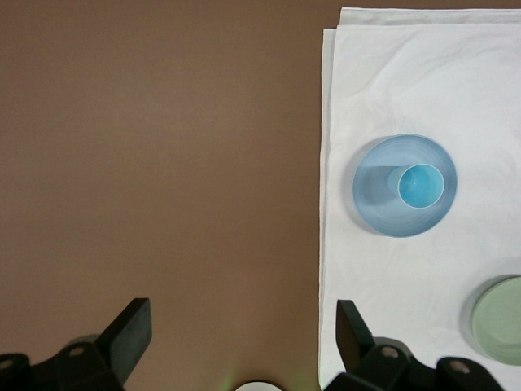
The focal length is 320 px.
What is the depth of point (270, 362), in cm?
69.8
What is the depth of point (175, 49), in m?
0.59
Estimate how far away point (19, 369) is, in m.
0.10
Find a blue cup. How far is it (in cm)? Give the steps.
Position in the image: (417, 183)
Endpoints: (415, 164), (415, 208)
Apparent size = 208 - 164 = 44 px
Real size ≈ 8.0 cm
Depth = focal length · real size / apparent size = 320 · 8.0 / 44 = 58.2 cm
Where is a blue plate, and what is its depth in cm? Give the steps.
Position in the image: (380, 209)
Endpoints: (367, 223), (442, 147)
Apparent size = √((442 - 367)² + (223 - 147)²) = 107 px
Real size ≈ 20.1 cm
Depth = focal length · real size / apparent size = 320 · 20.1 / 107 = 60.1 cm
